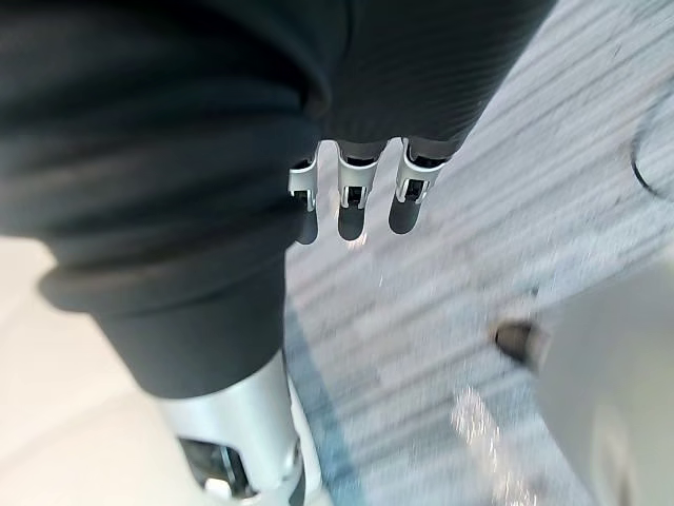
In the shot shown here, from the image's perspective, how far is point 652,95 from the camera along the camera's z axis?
0.519 metres

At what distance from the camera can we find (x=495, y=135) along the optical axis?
2.038 feet

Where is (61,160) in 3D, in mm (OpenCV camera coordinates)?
(-34, -13, 40)

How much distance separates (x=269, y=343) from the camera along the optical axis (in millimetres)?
67

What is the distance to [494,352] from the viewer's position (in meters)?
0.538

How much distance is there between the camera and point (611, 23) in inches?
22.53

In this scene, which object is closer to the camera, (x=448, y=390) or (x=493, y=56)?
(x=493, y=56)

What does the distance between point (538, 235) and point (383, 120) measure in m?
0.585

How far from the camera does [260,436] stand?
0.070 metres

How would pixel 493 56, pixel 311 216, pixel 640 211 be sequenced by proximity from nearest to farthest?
pixel 493 56 → pixel 311 216 → pixel 640 211

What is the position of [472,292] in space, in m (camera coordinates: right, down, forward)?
(0.255, 0.048, 0.574)

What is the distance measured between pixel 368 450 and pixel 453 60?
64.9 cm

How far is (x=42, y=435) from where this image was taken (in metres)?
0.386

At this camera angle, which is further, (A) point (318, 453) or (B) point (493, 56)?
(A) point (318, 453)

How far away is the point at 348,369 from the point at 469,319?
248 mm

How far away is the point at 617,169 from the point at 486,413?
1.485 ft

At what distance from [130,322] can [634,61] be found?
0.827 m

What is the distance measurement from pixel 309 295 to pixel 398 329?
215mm

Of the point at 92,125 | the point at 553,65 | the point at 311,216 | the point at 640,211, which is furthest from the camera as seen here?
the point at 553,65

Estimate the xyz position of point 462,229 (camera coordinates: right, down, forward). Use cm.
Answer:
(25.2, -6.8, 60.7)

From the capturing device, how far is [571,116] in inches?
22.38

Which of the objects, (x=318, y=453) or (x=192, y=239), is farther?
(x=318, y=453)

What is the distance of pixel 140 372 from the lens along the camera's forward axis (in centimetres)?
6.1
